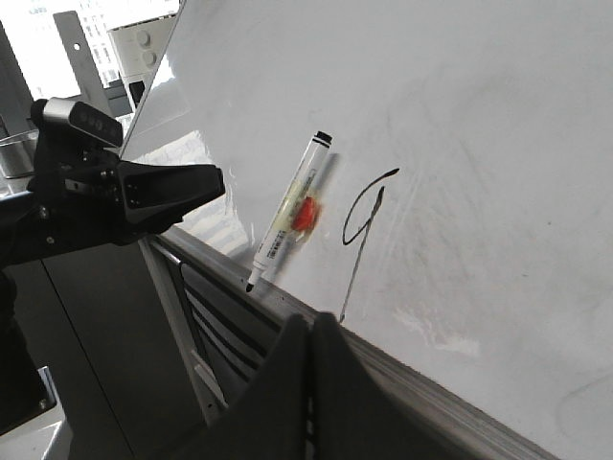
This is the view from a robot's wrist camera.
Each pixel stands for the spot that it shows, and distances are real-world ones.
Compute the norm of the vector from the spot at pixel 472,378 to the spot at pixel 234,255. 10.5 in
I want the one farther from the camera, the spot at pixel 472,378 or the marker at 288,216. the marker at 288,216
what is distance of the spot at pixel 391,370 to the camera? 10.4 in
